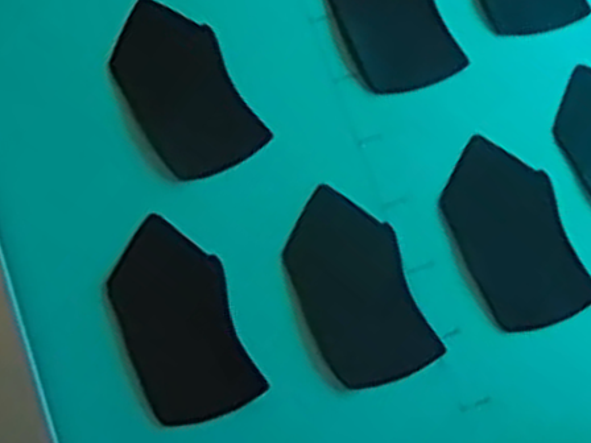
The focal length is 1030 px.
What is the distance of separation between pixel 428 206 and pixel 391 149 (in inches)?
1.93

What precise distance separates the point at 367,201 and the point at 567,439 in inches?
8.23

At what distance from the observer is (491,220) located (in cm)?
72.4

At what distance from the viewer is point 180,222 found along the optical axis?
706 mm

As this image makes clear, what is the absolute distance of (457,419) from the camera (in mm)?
685

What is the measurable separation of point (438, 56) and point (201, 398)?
0.304 meters

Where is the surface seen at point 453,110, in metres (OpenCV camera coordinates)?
(0.113, -0.079, 0.751)

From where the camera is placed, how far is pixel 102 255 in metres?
0.691

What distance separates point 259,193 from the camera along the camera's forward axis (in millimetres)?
722

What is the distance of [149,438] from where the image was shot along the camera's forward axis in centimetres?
66.3

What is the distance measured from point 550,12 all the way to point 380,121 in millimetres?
156

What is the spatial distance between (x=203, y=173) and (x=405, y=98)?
0.157 metres

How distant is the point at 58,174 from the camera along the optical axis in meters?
0.701

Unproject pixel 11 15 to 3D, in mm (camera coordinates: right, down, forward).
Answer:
(-202, -146, 731)

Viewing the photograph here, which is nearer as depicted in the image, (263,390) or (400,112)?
(263,390)

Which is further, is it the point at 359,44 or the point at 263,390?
the point at 359,44

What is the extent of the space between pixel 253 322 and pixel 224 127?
145mm

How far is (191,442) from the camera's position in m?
0.667

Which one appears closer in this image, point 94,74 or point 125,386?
point 125,386

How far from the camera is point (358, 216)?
70.2 cm

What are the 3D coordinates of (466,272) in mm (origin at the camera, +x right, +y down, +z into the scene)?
(117, 35, 712)
